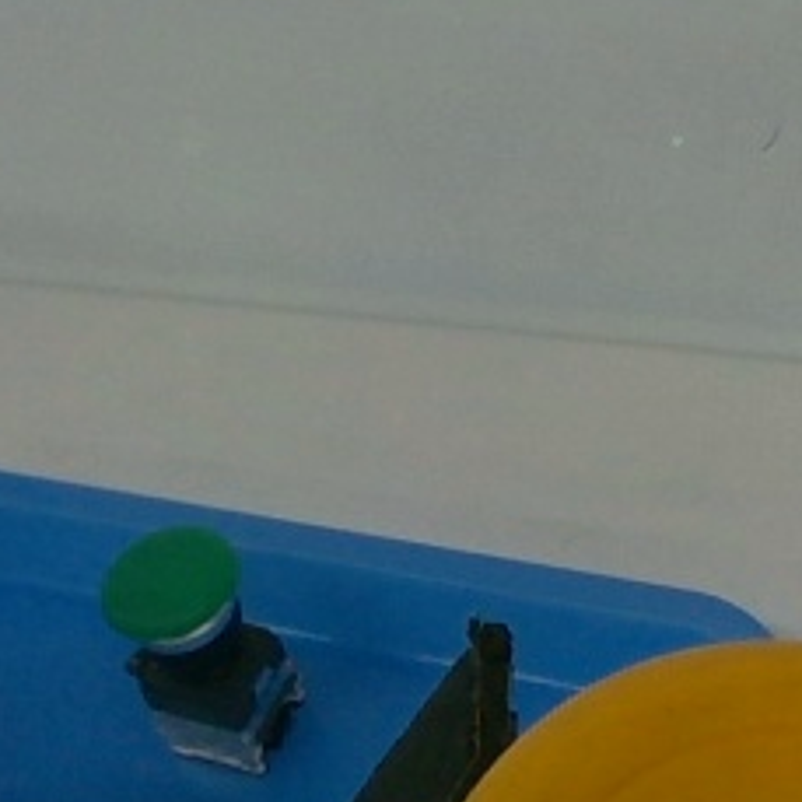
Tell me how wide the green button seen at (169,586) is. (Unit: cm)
3.6 cm, roughly.
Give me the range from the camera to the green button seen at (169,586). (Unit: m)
Approximately 0.379 m.
